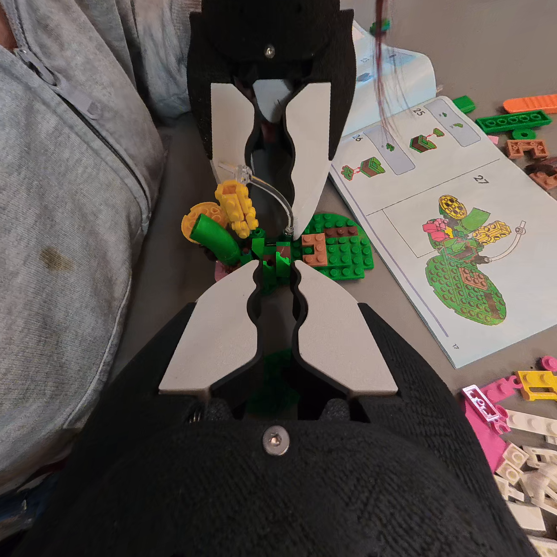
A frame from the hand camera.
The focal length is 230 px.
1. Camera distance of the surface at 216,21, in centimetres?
12.4 cm
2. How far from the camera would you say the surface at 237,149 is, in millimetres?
144 mm
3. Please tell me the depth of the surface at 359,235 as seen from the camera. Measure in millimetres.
167 mm
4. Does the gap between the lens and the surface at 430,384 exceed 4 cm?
yes
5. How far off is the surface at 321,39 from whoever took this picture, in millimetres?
124 mm
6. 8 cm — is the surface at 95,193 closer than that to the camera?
no
